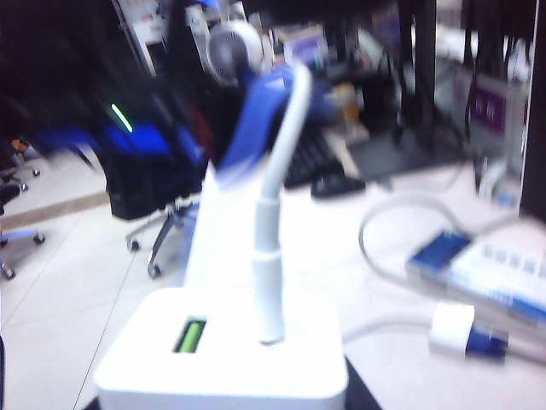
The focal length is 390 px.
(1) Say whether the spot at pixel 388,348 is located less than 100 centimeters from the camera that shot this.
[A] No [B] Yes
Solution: [B]
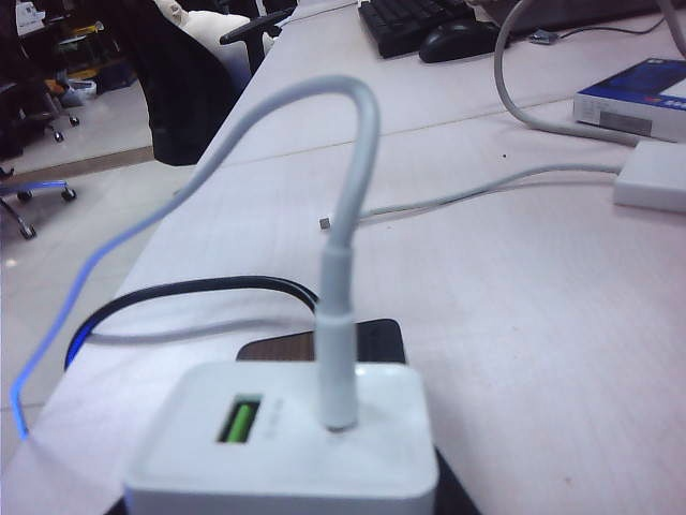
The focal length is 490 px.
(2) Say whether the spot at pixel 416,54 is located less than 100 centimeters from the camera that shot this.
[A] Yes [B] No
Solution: [A]
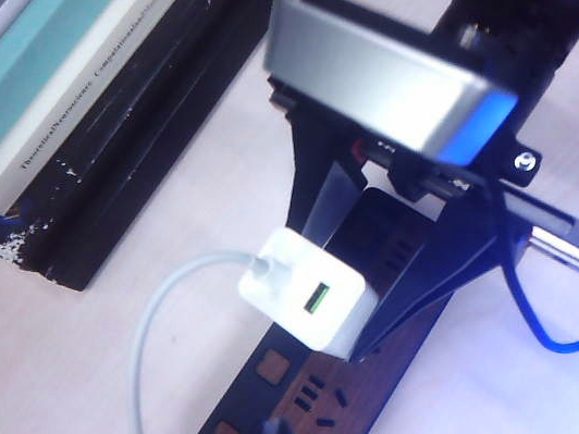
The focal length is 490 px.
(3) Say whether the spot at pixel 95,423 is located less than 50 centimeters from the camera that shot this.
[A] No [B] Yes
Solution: [B]
